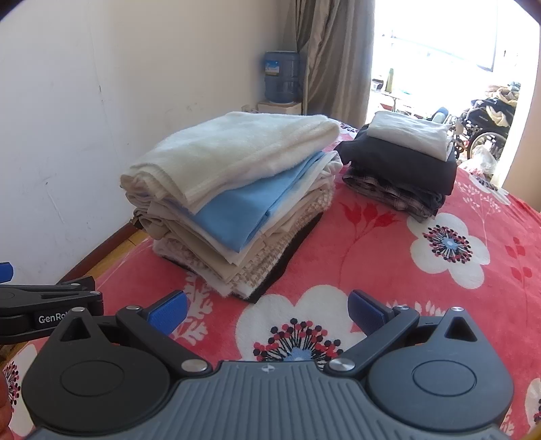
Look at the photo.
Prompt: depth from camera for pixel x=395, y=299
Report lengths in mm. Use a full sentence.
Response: From the viewpoint of this photo, pixel x=395, y=299 is 378 mm away.

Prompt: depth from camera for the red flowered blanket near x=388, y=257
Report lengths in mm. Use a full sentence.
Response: From the viewpoint of this photo, the red flowered blanket near x=388, y=257 is 447 mm away.

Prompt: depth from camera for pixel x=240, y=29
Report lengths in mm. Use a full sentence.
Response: From the viewpoint of this photo, pixel x=240, y=29 is 1202 mm away.

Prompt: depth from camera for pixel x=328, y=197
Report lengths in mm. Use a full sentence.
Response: From the viewpoint of this photo, pixel x=328, y=197 is 488 mm away.

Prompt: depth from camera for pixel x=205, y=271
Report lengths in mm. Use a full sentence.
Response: From the viewpoint of this photo, pixel x=205, y=271 is 377 mm away.

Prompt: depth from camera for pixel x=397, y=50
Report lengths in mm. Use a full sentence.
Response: From the viewpoint of this photo, pixel x=397, y=50 is 2261 mm away.

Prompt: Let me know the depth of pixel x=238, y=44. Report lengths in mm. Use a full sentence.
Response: Relative to the camera, pixel x=238, y=44 sits at a depth of 1262 mm.

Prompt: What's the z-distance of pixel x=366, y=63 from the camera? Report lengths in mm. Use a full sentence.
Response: From the lens, pixel x=366, y=63 is about 1325 mm away.

